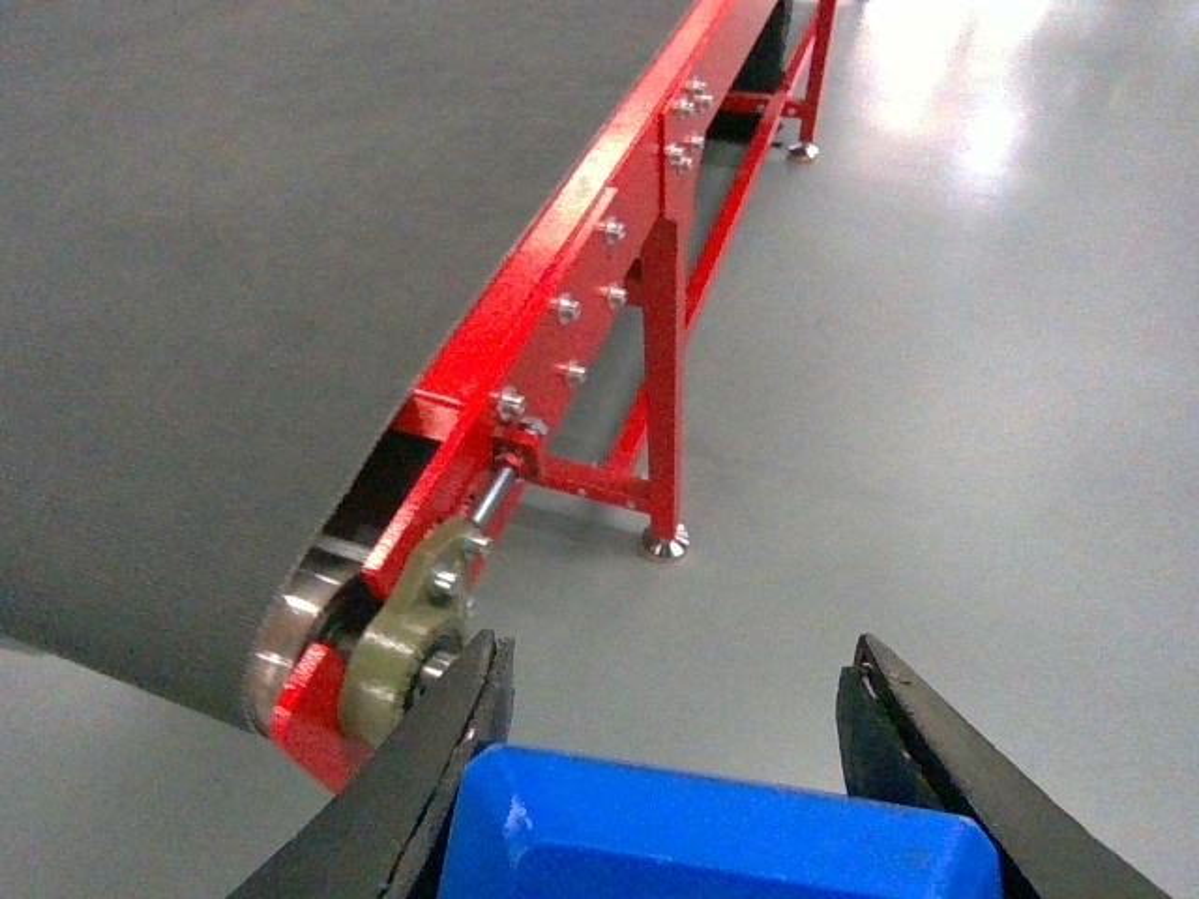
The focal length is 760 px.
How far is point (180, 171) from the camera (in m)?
0.568
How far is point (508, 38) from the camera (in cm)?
70.0
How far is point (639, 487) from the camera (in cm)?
121.6
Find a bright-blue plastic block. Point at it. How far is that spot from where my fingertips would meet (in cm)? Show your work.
Where the fingertips would meet: at (679, 636), depth ≈ 10.0 cm
Bright-blue plastic block: at (551, 825), depth ≈ 6.2 cm
Forward = object depth − fingertip depth = 6.2 − 10.0 = -3.8 cm
Right of the fingertips ≈ -1.4 cm
Down from the fingertips ≈ 0.7 cm
Total distance = √(forward² + right² + down²) = √((-3.8)² + (-1.4)² + 0.7²) = 4.1 cm
